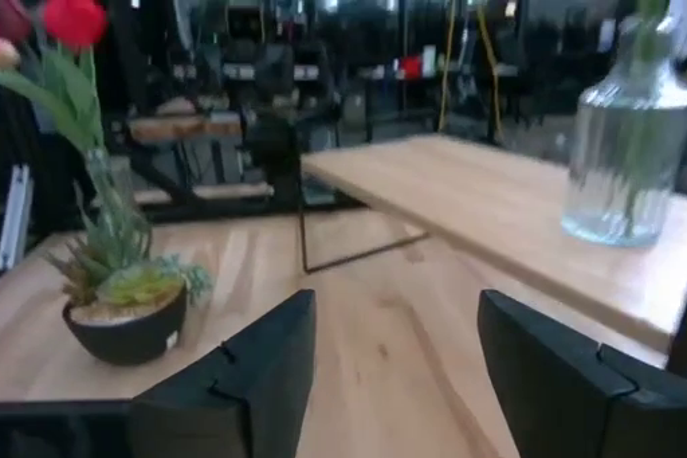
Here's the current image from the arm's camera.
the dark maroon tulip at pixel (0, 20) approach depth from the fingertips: 29.5 cm.
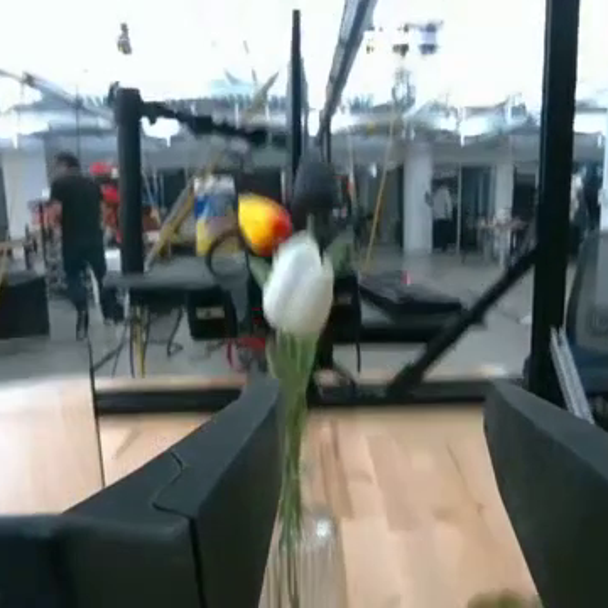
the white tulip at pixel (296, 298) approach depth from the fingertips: 16.0 cm.
